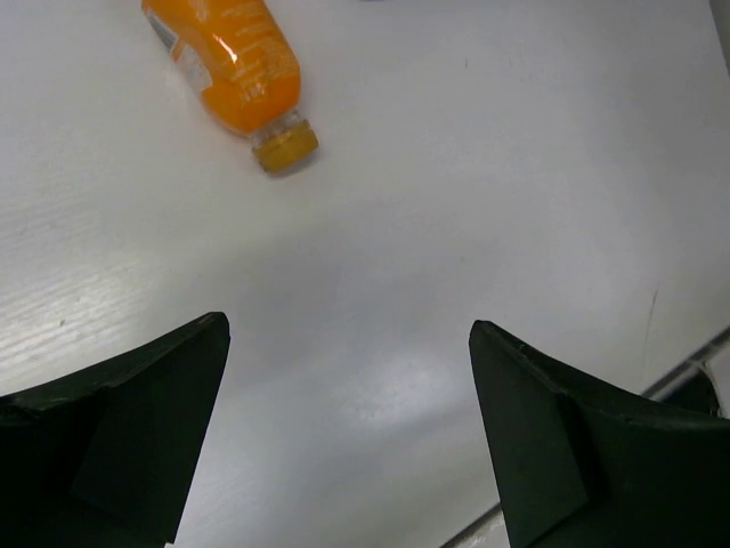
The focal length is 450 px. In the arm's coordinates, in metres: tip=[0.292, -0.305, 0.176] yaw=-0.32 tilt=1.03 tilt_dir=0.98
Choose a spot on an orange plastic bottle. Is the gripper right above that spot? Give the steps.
Orange plastic bottle: at (232, 51)
Where the gripper would land: (259, 322)
Error right in the picture ≈ -0.031 m
Error up in the picture ≈ 0.145 m
Picture right, in the arm's axes = (cos(yaw), sin(yaw)) = (cos(-0.32), sin(-0.32)) = (0.949, -0.315)
Picture up, in the arm's axes = (-sin(yaw), cos(yaw)) = (0.315, 0.949)
Move = error right × picture right + error up × picture up = -0.031 × (0.949, -0.315) + 0.145 × (0.315, 0.949) = (0.016, 0.147) m
Target = tip + move = (0.292, -0.305) + (0.016, 0.147) = (0.308, -0.158) m
Length of the move = √(0.016² + 0.147²) = 0.148 m
Lined up (within 0.02 m)? 0.148 ≥ 0.02, so no
